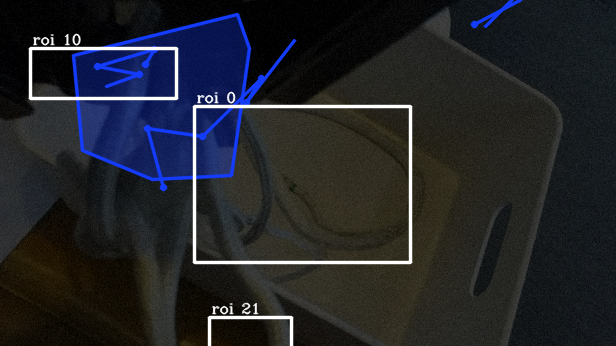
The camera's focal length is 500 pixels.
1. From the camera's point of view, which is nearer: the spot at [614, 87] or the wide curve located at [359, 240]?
In the depth comparison of the spot at [614, 87] and the wide curve located at [359, 240], the closer one is the wide curve located at [359, 240].
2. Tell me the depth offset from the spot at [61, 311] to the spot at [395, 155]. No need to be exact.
With the spot at [61, 311] set to zero depth, the spot at [395, 155] sits at 172 mm.
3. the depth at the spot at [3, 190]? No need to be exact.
By my estimate, the spot at [3, 190] is 396 mm from the camera.
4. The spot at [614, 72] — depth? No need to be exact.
The z-distance from the camera to the spot at [614, 72] is 2028 mm.
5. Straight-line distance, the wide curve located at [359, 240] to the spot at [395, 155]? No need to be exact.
The vector from the wide curve located at [359, 240] to the spot at [395, 155] has a length of 121 mm.
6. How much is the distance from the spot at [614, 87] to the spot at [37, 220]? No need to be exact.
Measured point to point, the spot at [614, 87] and the spot at [37, 220] are 2136 mm apart.
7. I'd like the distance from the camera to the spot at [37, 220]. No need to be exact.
The scene depth at the spot at [37, 220] is 446 mm.
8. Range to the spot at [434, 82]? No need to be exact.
Relative to the camera, the spot at [434, 82] sits at a depth of 531 mm.
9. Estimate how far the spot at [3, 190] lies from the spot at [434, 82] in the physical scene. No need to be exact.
In the real scene, the spot at [434, 82] and the spot at [3, 190] are separated by 414 mm, point to point.
